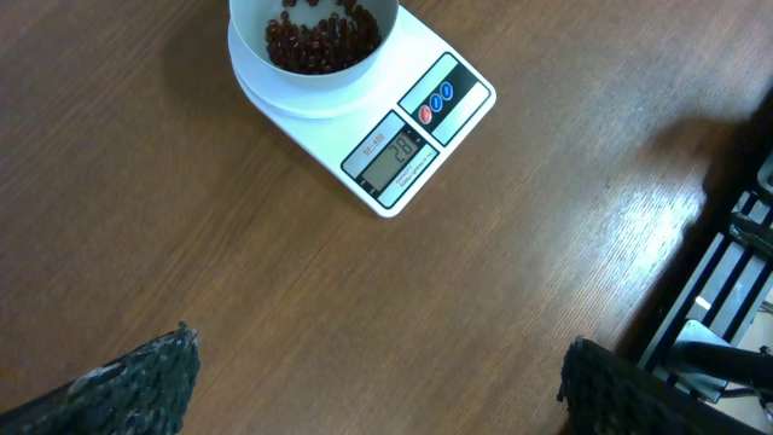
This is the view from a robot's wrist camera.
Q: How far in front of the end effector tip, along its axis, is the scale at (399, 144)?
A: Roughly 0.255 metres ahead of the tips.
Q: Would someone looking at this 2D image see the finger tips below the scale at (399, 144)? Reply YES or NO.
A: YES.
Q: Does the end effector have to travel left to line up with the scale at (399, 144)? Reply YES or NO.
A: NO.
